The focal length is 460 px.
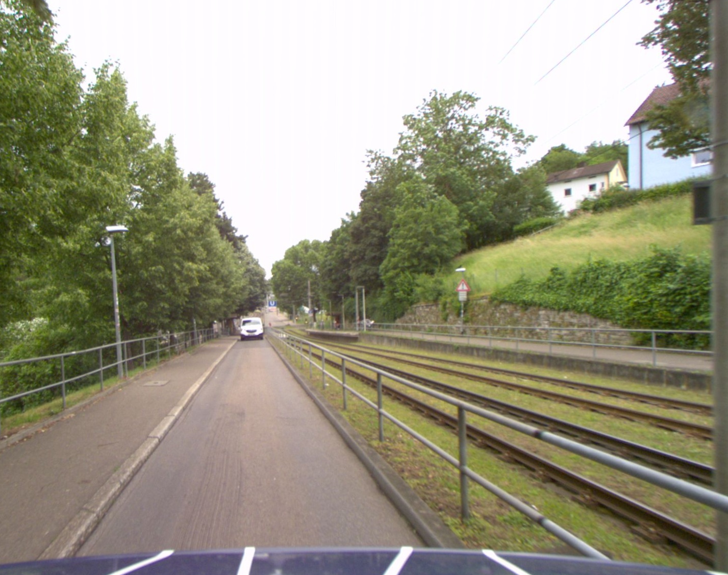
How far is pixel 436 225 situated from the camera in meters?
40.7

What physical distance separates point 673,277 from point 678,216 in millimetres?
14987

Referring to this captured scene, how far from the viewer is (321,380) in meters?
10.3

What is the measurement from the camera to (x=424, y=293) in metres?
36.7

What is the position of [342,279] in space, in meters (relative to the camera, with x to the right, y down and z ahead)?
(-3.94, -1.15, 69.66)

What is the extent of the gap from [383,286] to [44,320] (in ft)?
125

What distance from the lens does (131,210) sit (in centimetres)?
1280

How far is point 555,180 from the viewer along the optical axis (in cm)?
6720

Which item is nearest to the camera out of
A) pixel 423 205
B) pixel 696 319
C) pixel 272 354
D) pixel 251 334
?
pixel 696 319

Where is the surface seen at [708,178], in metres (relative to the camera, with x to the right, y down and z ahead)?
(20.11, -6.43, 34.96)

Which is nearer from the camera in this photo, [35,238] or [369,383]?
[35,238]

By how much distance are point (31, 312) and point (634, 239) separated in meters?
25.7

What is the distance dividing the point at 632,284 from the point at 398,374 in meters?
7.99

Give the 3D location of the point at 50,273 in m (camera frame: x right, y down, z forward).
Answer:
(-9.01, -0.45, 11.72)

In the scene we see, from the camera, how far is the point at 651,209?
3292 centimetres

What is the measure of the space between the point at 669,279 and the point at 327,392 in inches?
474

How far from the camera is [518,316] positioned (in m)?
24.7

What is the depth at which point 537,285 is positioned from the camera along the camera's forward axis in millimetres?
23271

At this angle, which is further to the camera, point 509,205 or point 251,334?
point 509,205

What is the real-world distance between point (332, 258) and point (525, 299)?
143 ft

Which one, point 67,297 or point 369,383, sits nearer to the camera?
point 67,297

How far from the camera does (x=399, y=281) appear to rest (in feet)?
131

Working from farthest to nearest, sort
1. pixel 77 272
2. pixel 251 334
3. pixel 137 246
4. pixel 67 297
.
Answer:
pixel 251 334 > pixel 137 246 > pixel 77 272 > pixel 67 297
